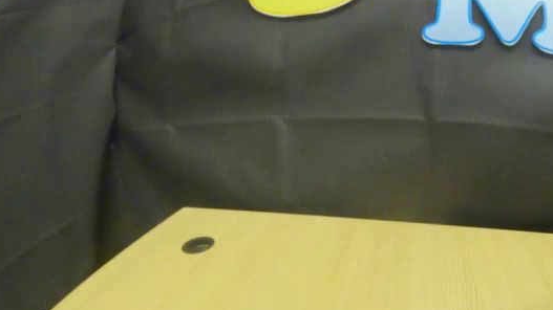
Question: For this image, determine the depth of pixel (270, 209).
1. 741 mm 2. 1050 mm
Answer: 1

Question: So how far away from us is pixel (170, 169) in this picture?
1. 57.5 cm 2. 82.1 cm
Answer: 2

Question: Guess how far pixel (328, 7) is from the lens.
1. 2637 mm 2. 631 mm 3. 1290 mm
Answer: 2

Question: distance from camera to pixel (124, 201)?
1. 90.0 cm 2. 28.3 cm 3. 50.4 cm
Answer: 1

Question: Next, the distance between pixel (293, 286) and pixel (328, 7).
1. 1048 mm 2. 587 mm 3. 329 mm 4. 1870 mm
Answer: 2

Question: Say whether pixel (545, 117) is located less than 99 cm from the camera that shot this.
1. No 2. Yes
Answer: 2

